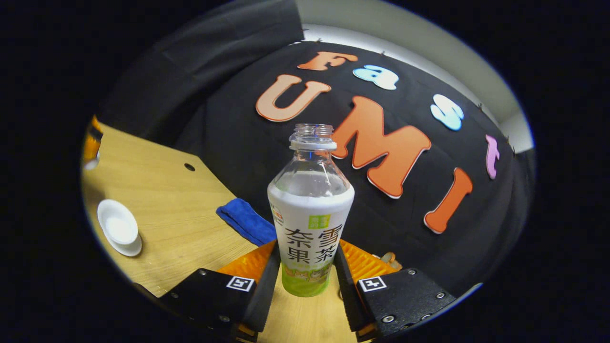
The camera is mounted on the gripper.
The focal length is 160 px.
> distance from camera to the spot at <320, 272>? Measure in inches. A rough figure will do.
4 inches
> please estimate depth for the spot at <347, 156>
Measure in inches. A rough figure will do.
18 inches
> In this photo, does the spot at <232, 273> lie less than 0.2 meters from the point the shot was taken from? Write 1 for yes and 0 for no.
1
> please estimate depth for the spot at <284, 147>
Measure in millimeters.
509 millimeters
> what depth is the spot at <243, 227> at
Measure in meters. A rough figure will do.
0.34 meters
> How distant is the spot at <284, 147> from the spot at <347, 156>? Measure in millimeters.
213 millimeters
